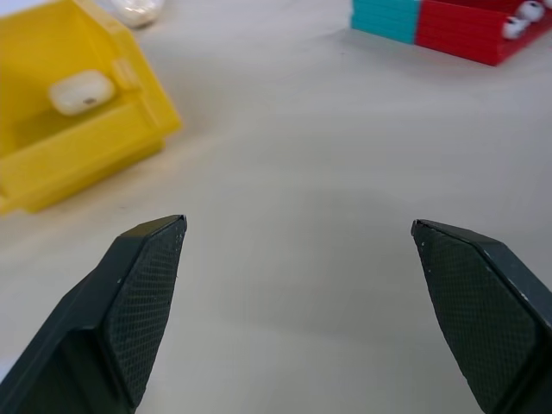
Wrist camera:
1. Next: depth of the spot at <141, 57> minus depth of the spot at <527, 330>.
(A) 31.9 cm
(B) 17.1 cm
(B) 17.1 cm
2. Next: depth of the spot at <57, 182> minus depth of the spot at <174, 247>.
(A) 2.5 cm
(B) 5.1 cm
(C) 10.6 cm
(C) 10.6 cm
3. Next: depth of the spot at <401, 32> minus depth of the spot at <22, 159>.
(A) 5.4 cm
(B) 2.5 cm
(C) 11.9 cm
(C) 11.9 cm
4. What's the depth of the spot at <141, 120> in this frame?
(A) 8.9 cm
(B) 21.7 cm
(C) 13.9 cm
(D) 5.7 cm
(B) 21.7 cm
